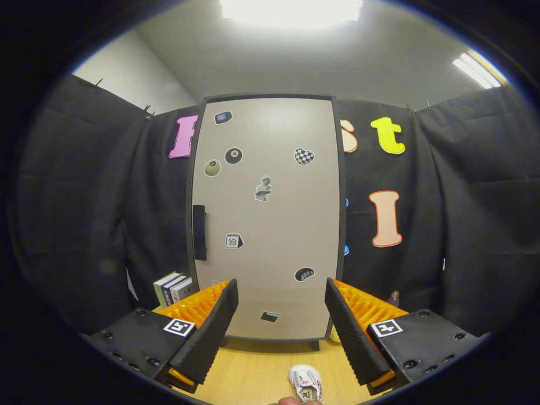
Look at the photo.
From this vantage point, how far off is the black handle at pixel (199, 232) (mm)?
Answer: 399mm
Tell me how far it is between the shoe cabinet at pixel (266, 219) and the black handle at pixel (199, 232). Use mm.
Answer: 160mm
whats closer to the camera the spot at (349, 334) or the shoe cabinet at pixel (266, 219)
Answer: the spot at (349, 334)
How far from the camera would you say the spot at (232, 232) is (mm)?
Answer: 416mm
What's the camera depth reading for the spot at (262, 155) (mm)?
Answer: 420mm
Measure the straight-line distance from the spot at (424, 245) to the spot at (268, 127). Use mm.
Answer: 974mm
